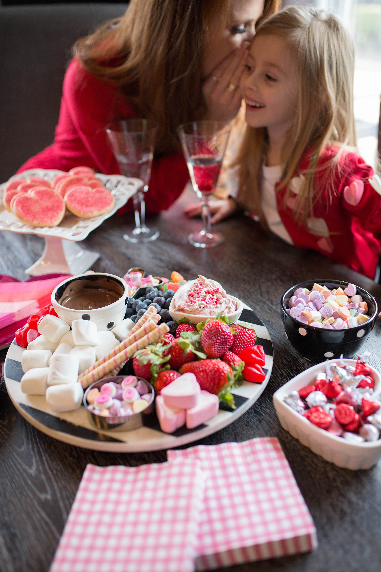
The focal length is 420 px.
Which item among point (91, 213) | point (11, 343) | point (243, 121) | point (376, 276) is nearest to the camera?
point (11, 343)

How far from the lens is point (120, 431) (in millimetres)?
694

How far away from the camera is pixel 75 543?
1.82 ft

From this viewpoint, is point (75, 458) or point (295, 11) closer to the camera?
point (75, 458)

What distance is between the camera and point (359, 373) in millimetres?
762

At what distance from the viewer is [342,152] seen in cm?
135

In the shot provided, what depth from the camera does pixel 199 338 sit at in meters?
0.82

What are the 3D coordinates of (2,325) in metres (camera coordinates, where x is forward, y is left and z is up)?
(0.98, 0.44, -0.09)

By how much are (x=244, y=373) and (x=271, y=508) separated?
25 centimetres

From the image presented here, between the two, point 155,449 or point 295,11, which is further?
point 295,11

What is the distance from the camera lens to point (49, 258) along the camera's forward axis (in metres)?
1.33

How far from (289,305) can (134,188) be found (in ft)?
2.21

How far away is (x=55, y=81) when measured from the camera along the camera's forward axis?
2.29 m

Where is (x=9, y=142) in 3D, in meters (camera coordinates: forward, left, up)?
(2.39, 1.04, 0.82)

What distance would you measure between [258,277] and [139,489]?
773 mm

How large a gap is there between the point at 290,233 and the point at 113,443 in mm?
1035

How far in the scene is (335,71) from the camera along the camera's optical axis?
51.6 inches

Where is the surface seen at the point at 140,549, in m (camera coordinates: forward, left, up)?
(0.54, 0.06, -0.34)

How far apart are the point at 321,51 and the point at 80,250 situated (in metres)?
0.98

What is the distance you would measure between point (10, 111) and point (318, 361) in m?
2.22

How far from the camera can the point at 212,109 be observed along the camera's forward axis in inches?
69.7

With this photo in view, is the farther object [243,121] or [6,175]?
[6,175]

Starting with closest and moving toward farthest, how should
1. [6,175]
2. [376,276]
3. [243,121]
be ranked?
1. [376,276]
2. [243,121]
3. [6,175]
